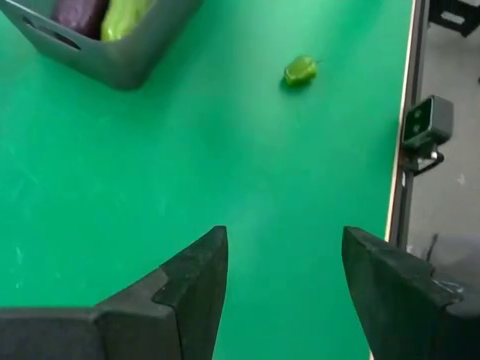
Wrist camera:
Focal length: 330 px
### is the eggplant located at (79, 14) on the gripper's right side
1) Yes
2) No
2)

### If we only count the gripper's forward direction, how far is the eggplant located at (79, 14) from the fingertips?
1) 17.6 inches
2) 33.4 inches
3) 63.3 inches
4) 9.3 inches
4)

### What is the vertical displacement of the eggplant located at (79, 14) from the gripper axis in the gripper's frame?
1) down 4.0 inches
2) up 4.0 inches
2)

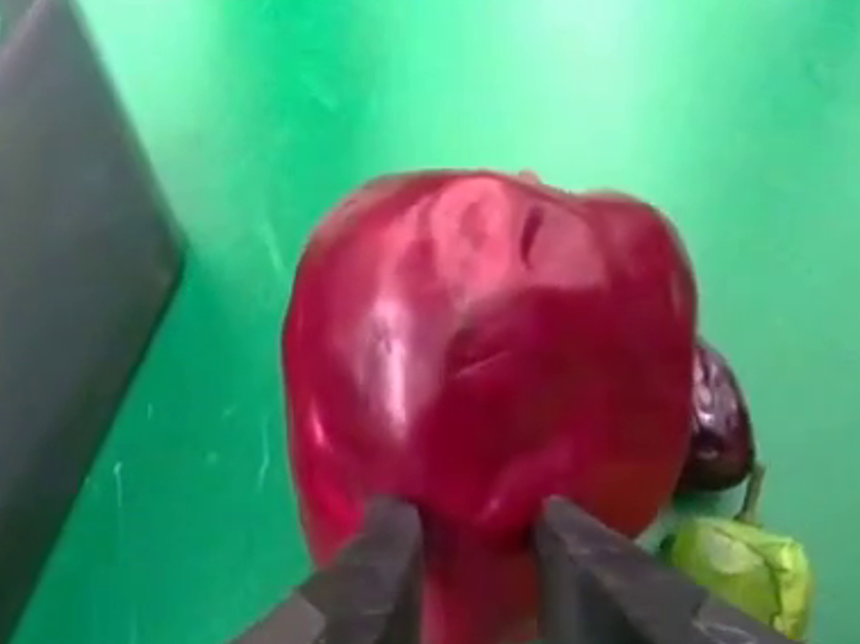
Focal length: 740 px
### is the purple eggplant located at (720, 447) on the gripper's right side
1) No
2) Yes
2)

### If we only count the gripper's forward direction, how far is the purple eggplant located at (720, 447) from the fingertips?
1) 1.4 inches
2) 0.6 inches
3) 0.9 inches
4) 2.2 inches
1)

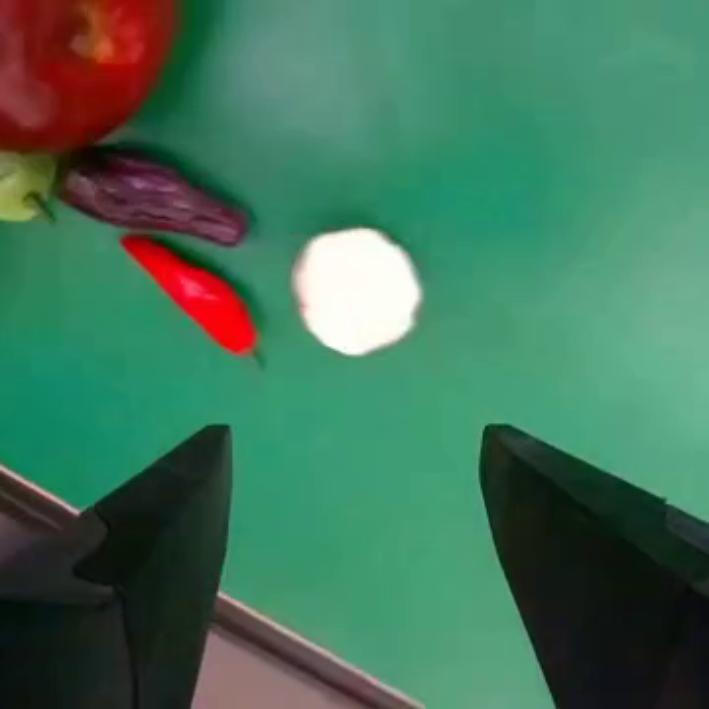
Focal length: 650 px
### is the red chili located at (199, 292) on the gripper's right side
1) No
2) Yes
1)

### If we only count the gripper's forward direction, how far is the red chili located at (199, 292) from the fingertips?
1) 2.0 inches
2) 3.9 inches
3) 1.0 inches
2)

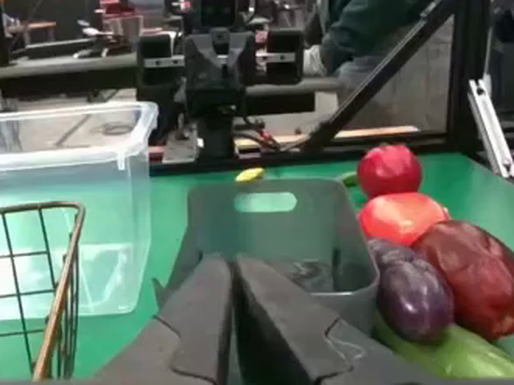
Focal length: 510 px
### is the green cucumber located at (463, 359) on the gripper's right side
1) No
2) Yes
2)

### If we only count the gripper's forward direction, how far is the purple eggplant located at (415, 292) from the fingertips?
1) 4.3 inches
2) 6.1 inches
2)

